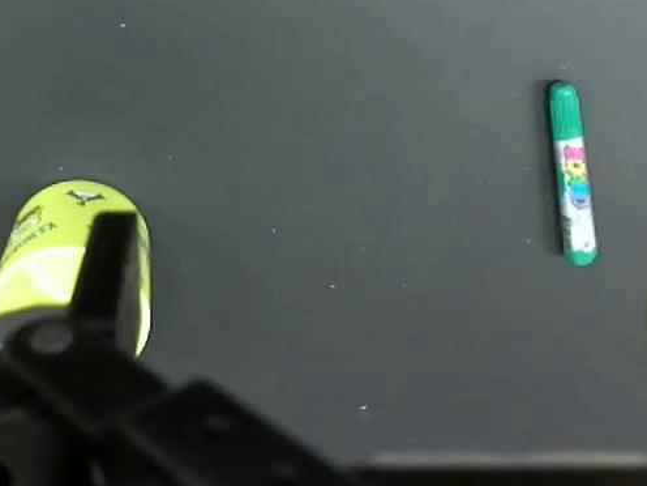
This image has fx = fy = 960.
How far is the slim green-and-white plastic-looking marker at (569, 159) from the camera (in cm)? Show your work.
True size ≈ 12.0 cm
Edges: (561, 82), (581, 266)
Apparent size = √((581 - 561)² + (266 - 82)²) = 185 px
Distance = focal length × true size / apparent size = 960 × 12.0 / 185 = 62.3 cm
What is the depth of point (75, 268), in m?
0.49
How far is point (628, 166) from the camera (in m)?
0.60
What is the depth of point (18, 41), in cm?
55.0
